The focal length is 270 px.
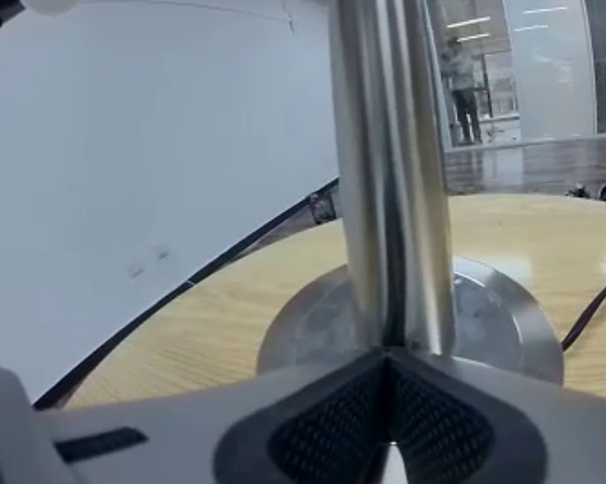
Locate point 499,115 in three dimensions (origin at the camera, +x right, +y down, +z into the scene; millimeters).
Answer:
(2743, -1842, 2983)

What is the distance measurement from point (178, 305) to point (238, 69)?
9.310ft

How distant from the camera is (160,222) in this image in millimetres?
2111

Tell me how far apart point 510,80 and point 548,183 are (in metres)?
2.178

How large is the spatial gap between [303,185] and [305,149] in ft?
1.468

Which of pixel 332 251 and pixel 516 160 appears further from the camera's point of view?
pixel 516 160

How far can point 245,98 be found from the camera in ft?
8.492

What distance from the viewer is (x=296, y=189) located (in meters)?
3.165

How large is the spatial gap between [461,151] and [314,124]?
2.249 metres

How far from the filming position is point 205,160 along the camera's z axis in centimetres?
235.7

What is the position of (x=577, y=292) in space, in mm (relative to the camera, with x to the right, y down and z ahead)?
(183, 41, 127)

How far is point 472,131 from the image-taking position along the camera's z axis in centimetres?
335.9

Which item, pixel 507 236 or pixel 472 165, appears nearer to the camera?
pixel 507 236

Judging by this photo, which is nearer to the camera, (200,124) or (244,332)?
(244,332)

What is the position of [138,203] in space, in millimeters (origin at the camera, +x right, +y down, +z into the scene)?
(-1217, -254, 1982)

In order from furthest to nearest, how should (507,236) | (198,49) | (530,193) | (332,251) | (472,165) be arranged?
(472,165), (198,49), (530,193), (332,251), (507,236)

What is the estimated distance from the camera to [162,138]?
2.067 m

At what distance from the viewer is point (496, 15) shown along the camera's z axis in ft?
7.713

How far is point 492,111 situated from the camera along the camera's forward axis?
9.941ft

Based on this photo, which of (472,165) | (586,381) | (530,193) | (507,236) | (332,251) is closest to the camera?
(586,381)

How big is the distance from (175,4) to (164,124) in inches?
43.36

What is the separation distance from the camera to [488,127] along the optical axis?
3173 millimetres

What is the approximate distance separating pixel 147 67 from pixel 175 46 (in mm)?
338
